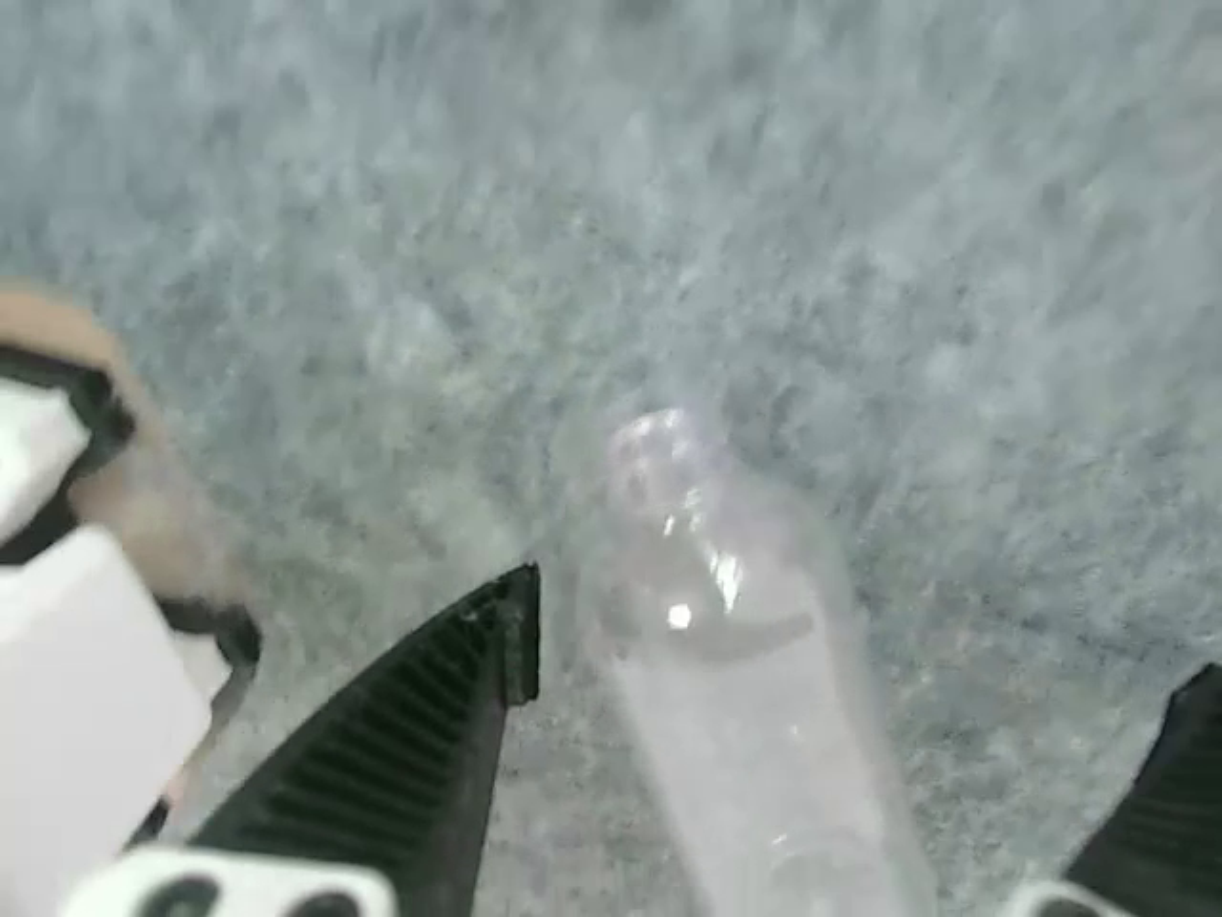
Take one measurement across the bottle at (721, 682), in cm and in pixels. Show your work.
Actual size ≈ 5.1 cm
Edges: (621, 710), (864, 643)
Apparent size = sqrt((864 - 621)^2 + (710 - 643)^2) = 252 px
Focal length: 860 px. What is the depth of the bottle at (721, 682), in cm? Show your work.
Depth = focal length * actual size / apparent size = 860 * 5.1 / 252 = 17.4 cm
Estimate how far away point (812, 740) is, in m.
0.177
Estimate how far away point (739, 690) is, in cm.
17.3
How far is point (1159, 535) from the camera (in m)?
0.151
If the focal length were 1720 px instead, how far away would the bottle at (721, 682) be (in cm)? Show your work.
Depth = focal length * actual size / apparent size = 1720 * 5.1 / 252 = 34.8 cm
